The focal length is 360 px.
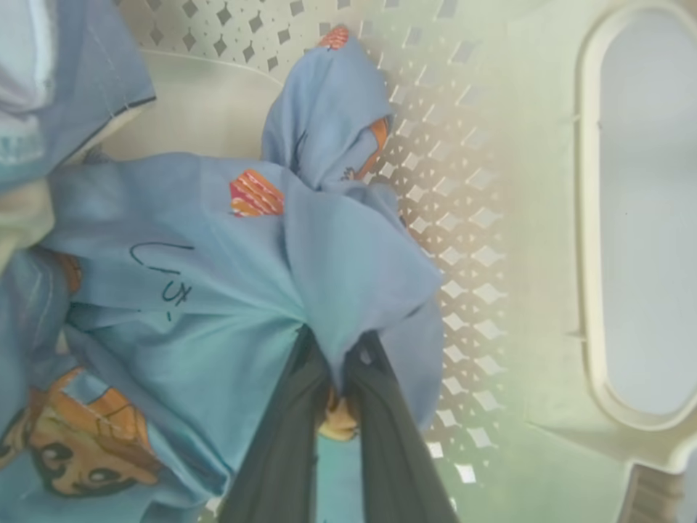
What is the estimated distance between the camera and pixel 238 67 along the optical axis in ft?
0.485

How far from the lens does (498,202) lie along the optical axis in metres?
0.104

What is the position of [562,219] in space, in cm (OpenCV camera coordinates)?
(5.5, -1.1, 9.1)

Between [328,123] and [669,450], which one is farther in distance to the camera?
[328,123]

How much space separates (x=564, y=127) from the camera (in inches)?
3.41

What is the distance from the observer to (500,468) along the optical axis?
10.9 centimetres

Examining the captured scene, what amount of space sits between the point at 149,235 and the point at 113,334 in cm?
3.7

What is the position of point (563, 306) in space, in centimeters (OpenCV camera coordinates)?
(5.8, 1.2, 9.4)

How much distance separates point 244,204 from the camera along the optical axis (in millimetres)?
110

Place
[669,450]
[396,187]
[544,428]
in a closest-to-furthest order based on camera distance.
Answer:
[669,450] < [544,428] < [396,187]

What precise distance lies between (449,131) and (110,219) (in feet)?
0.373

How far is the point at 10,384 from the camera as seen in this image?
97 millimetres

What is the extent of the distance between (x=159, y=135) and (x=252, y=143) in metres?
0.039

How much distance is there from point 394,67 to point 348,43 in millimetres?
17

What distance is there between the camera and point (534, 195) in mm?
96

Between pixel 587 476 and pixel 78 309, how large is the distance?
16.7cm

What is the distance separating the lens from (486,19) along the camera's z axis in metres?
0.091

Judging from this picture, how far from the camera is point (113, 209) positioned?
0.120 metres

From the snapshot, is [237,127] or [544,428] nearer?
[544,428]

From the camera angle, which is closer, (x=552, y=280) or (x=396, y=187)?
(x=552, y=280)

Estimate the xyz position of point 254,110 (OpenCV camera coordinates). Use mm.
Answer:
(-42, -67, 161)

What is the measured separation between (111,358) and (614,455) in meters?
0.152

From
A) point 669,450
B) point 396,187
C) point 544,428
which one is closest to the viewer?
point 669,450
